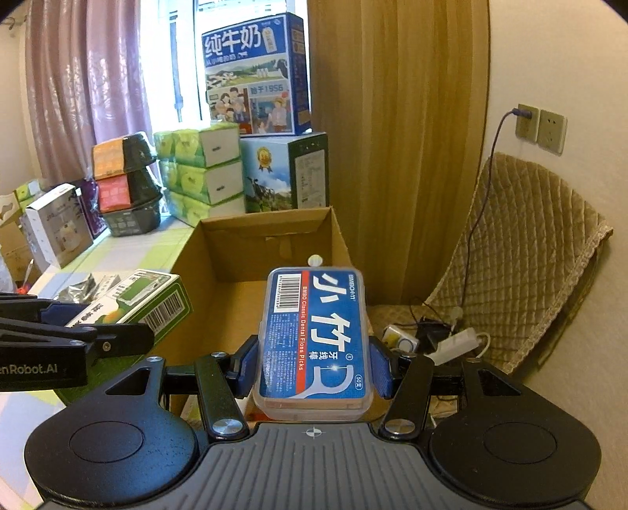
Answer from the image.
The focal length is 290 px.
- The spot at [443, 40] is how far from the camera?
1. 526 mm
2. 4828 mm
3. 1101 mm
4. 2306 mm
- 1
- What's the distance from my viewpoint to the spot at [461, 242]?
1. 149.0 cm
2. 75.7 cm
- 2
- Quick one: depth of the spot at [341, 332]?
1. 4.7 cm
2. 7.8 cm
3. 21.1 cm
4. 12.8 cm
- 4
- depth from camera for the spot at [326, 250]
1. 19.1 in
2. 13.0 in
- 1
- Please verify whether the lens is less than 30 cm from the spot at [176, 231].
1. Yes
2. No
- 2
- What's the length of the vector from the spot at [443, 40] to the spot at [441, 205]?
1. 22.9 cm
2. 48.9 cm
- 2
